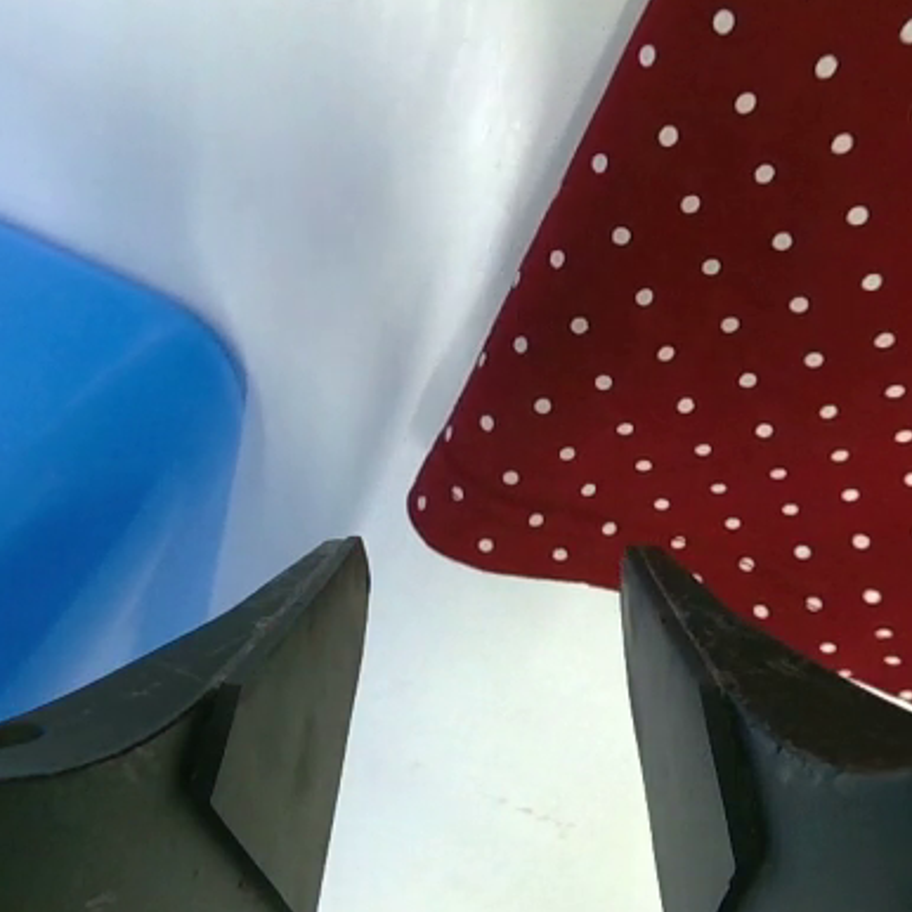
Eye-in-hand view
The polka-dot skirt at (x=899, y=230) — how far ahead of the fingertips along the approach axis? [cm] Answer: Ignoring sideways offset, the polka-dot skirt at (x=899, y=230) is ahead of the fingertips along the gripper's axis by 4.4 centimetres.
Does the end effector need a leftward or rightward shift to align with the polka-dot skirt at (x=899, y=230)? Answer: The lateral correction needed for the polka-dot skirt at (x=899, y=230) is to the right.
